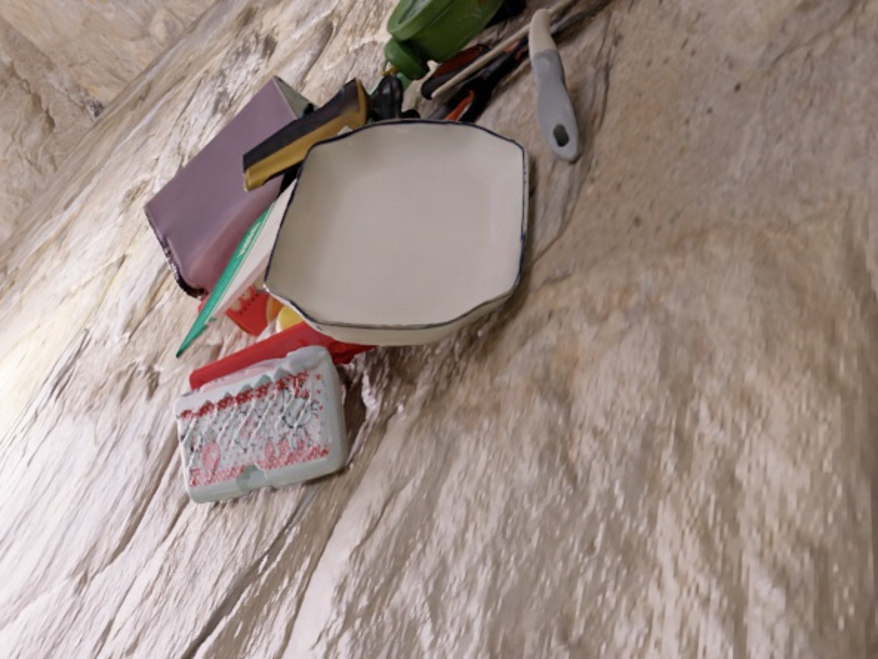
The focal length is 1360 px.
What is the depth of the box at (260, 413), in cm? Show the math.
Edge pixels: (176, 413), (346, 413)
Physical size ≈ 11.7 cm
Size in pixels = 346 − 176 = 170 px
Distance = focal length × physical size / size in pixels = 1360 × 11.7 / 170 = 93.6 cm
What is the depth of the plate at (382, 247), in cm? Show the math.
Edge pixels: (273, 243), (528, 242)
Physical size ≈ 16.9 cm
Size in pixels = √((528 − 273)² + (243 − 242)²) = 255 px
Distance = focal length × physical size / size in pixels = 1360 × 16.9 / 255 = 90.1 cm
